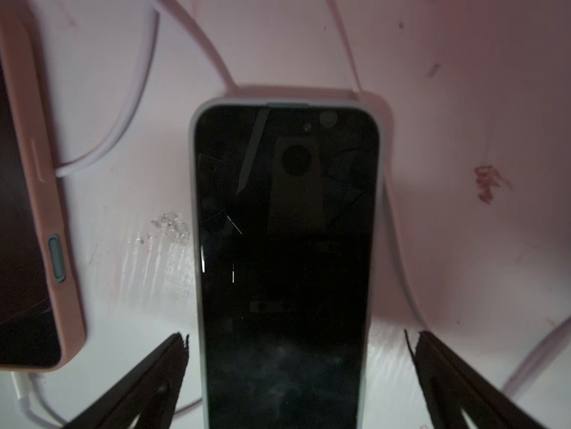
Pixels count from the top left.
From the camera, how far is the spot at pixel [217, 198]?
3.9 in
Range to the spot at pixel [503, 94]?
3.6 in
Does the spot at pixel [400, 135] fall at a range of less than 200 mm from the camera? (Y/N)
Y
